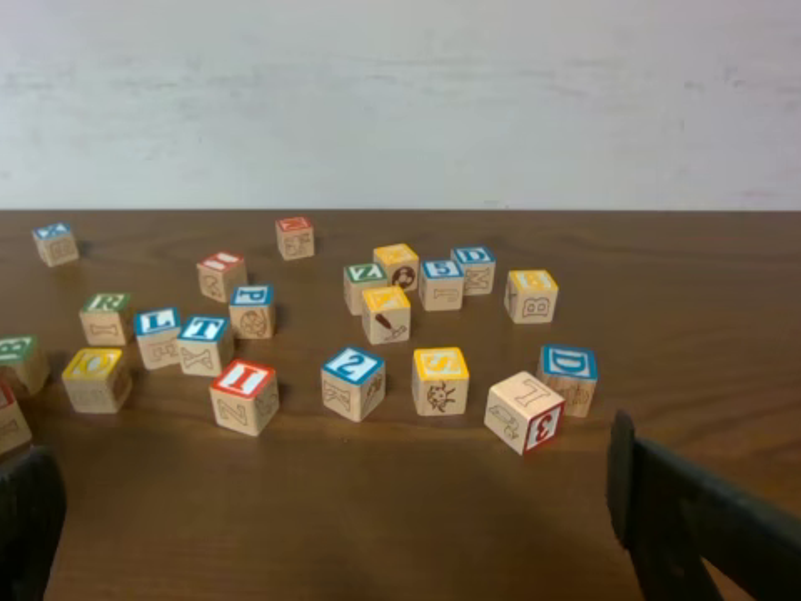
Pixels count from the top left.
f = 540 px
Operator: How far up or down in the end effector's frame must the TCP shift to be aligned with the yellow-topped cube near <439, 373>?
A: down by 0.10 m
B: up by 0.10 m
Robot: A
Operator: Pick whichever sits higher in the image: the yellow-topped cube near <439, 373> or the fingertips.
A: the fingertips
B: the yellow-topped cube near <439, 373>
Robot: B
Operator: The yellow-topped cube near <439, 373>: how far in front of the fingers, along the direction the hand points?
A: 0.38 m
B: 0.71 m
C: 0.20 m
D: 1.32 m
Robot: C
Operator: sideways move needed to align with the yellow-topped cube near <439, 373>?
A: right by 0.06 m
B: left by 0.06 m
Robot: A
